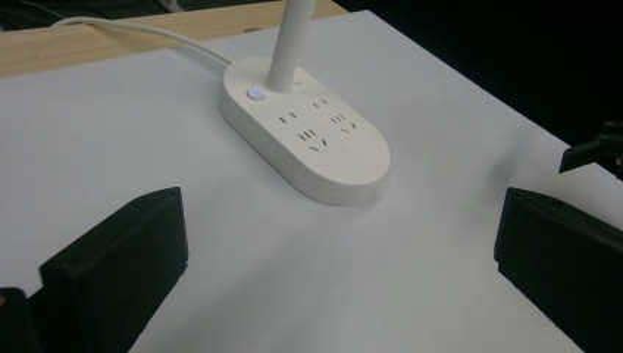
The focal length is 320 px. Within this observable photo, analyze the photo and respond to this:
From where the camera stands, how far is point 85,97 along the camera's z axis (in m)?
0.264

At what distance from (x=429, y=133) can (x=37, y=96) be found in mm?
388

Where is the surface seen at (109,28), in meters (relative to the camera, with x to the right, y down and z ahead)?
(-0.231, -0.169, 0.361)

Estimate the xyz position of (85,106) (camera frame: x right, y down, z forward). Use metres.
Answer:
(-0.184, -0.057, 0.258)

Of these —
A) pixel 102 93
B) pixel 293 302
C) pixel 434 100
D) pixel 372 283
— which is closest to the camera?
pixel 293 302

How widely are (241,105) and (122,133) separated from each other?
97 millimetres

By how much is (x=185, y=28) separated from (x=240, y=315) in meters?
0.370

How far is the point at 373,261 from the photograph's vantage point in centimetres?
25.0

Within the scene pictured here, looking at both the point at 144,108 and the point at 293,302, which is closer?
the point at 293,302

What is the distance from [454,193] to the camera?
0.333 m

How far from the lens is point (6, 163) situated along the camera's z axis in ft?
0.690

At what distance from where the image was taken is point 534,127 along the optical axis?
489 millimetres

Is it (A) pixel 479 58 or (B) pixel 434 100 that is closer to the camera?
(B) pixel 434 100

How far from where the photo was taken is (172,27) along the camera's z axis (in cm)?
40.3

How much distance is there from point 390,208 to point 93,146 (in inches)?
9.72

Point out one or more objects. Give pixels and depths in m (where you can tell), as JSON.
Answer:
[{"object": "white cord", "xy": [143, 28]}, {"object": "little blue light", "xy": [254, 93], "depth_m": 0.281}]

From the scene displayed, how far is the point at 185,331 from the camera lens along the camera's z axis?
181 mm

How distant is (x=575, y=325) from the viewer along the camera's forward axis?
0.068 m
